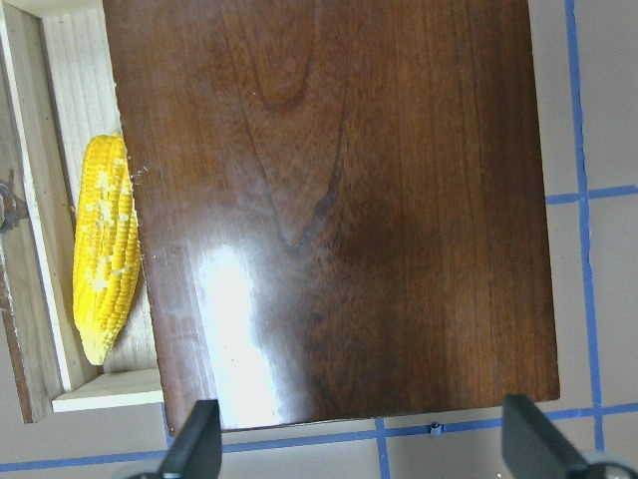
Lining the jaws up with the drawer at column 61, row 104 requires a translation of 9 inches left and 6 inches up.
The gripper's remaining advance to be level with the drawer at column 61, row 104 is 9 inches.
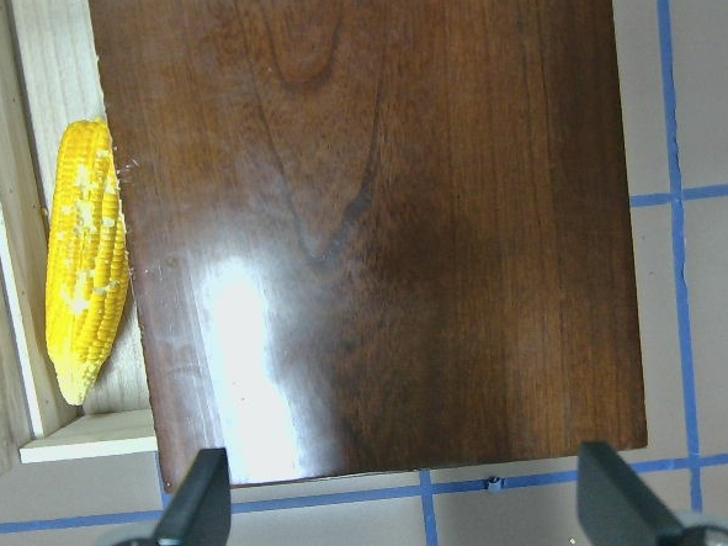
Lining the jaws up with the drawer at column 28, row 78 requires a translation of 9 inches left and 6 inches up.
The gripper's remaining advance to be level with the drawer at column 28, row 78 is 9 inches.
